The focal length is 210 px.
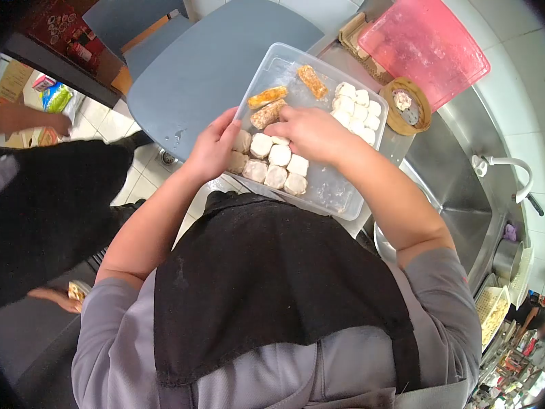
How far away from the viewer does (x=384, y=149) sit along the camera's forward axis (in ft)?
1.481

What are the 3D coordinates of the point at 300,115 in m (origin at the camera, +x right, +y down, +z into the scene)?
(0.044, -0.142, 0.313)

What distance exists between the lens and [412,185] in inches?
10.11

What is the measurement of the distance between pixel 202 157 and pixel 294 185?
0.173 m

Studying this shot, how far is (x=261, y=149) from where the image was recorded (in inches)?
14.30

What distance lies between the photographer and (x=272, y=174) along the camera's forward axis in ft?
1.236

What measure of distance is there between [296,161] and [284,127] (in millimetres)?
80

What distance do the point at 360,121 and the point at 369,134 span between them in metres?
0.036

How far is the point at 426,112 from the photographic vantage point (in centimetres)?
40.7

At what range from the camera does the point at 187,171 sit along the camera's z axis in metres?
0.299

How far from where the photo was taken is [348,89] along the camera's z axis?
385mm

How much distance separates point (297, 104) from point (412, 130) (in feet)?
0.913

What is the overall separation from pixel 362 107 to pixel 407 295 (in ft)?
1.278

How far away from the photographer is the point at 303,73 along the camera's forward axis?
1.208 feet

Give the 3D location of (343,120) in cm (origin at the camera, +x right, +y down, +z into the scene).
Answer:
(14.7, -17.8, 39.5)

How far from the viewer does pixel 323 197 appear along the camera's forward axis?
0.426 m

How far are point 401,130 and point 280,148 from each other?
0.305m

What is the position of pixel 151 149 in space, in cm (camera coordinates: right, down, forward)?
(-73.7, -33.8, 108.9)
